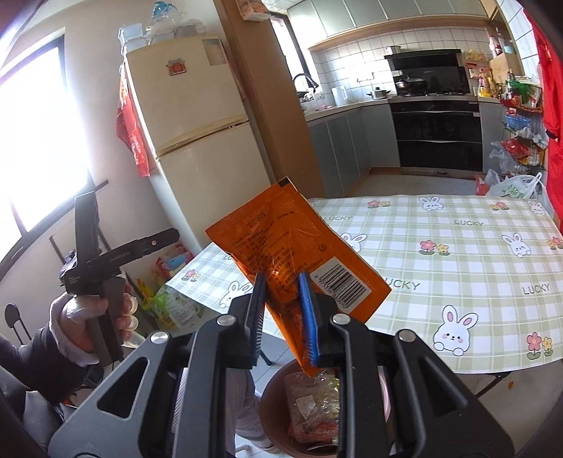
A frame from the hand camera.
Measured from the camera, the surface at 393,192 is 171cm away.
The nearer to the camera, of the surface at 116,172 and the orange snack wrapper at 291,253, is the orange snack wrapper at 291,253.
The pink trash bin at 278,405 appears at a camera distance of 36cm.
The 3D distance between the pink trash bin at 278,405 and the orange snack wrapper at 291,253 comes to 44cm.
